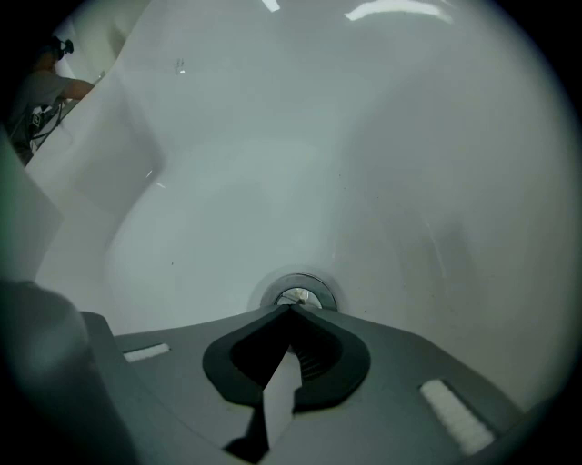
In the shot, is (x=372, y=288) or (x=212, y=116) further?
(x=212, y=116)

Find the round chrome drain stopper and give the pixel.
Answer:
(298, 293)

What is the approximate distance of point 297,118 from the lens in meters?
0.156

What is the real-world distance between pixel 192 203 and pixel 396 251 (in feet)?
0.928

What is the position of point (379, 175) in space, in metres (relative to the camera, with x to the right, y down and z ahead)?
(0.100, -0.067, 0.135)

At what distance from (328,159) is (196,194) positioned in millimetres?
198

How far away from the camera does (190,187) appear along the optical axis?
190mm

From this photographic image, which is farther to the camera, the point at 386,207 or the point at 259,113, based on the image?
the point at 259,113

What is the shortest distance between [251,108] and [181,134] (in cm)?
17.5

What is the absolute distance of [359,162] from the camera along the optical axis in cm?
13.9

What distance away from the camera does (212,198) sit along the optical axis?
180 mm

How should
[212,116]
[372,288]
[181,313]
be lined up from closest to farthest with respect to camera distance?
[372,288] → [181,313] → [212,116]

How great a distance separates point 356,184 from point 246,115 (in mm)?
198

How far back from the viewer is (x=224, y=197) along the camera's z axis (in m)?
0.176

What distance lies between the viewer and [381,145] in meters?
0.133

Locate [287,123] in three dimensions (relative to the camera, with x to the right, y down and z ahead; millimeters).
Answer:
(-6, -153, 159)

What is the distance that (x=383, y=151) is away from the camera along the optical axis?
133 millimetres

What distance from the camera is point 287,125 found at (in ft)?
0.521
